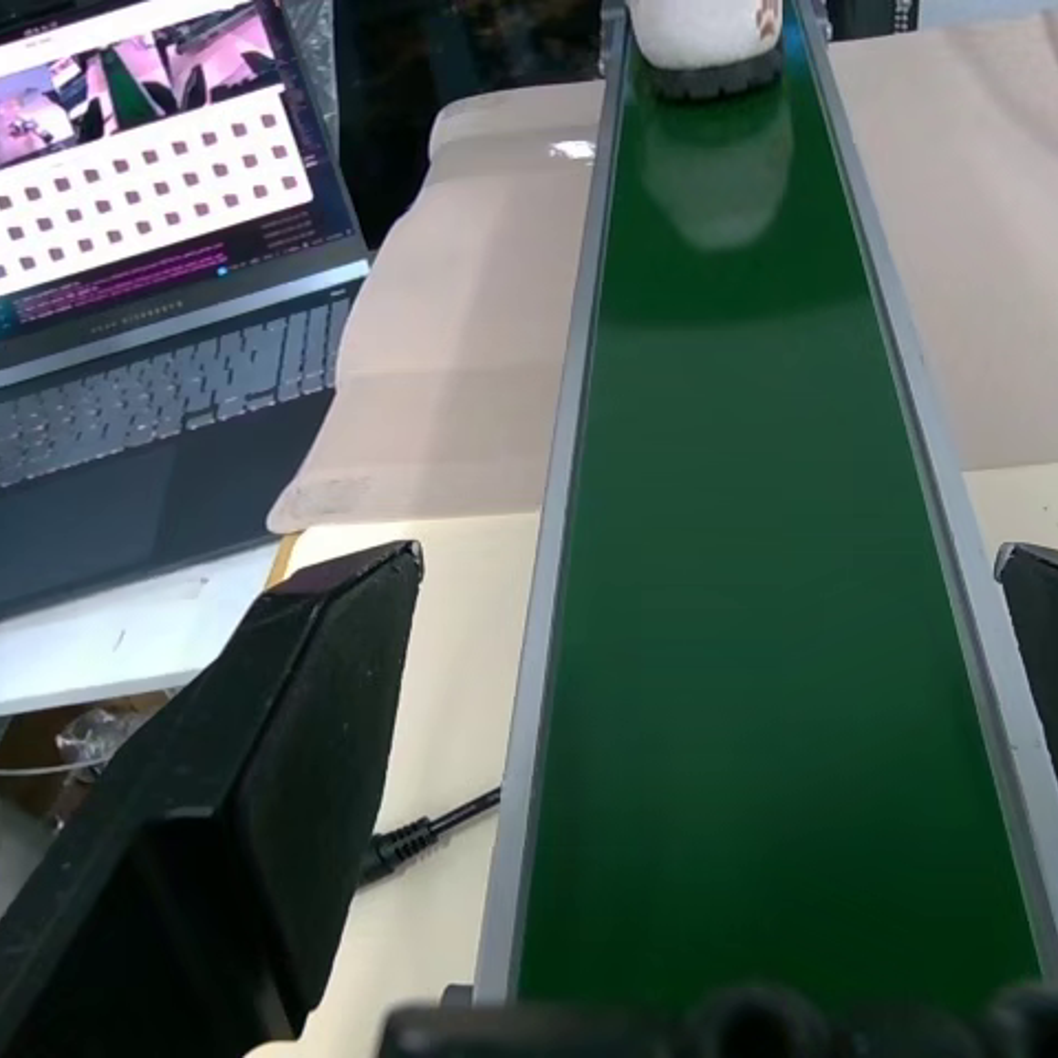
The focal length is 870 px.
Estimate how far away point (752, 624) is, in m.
0.160
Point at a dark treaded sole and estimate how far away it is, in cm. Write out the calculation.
Position in the image: (737, 78)
Edges: (653, 84), (780, 69)
Size in the image = sqrt((780 - 653)^2 + (84 - 69)^2) = 128 px
Physical size: about 5.0 cm
Depth = focal length * physical size / size in the image = 870 * 5.0 / 128 = 34.0 cm
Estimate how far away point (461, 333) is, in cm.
37.9
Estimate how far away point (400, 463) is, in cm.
32.8
